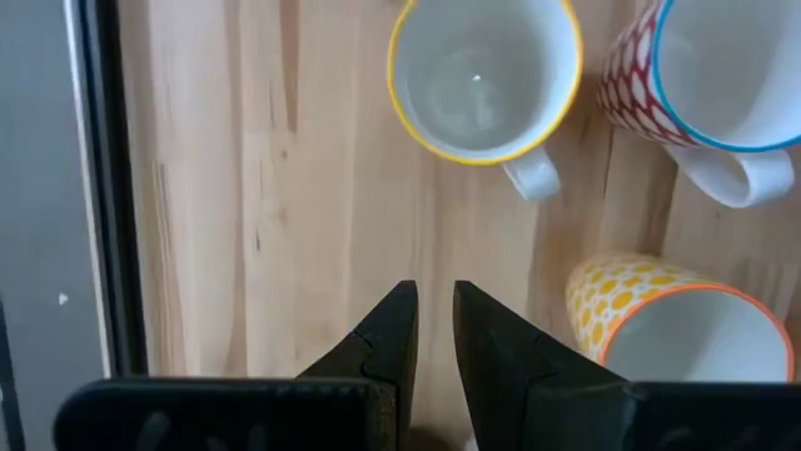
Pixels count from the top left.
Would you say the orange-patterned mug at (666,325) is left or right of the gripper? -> right
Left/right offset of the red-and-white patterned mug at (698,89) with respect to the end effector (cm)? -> 16.8 cm to the right
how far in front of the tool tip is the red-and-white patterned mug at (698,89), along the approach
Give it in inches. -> 6.3 in
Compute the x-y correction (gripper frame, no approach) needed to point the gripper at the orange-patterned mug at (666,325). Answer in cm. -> 16.9 cm to the right, then 10.0 cm down
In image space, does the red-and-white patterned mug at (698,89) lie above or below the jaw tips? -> above
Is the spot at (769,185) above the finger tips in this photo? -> yes
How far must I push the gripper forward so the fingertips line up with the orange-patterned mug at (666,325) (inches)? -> 5.5 in
